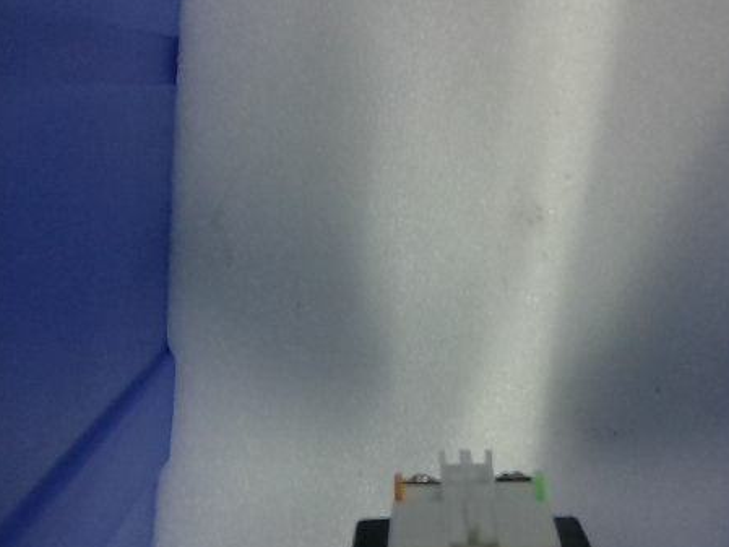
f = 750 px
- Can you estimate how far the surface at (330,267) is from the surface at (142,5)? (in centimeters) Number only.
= 8.3
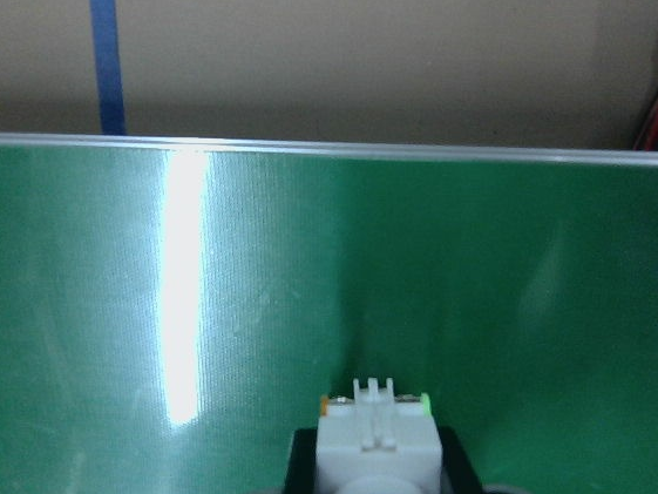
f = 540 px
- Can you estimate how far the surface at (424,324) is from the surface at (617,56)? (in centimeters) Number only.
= 12.0
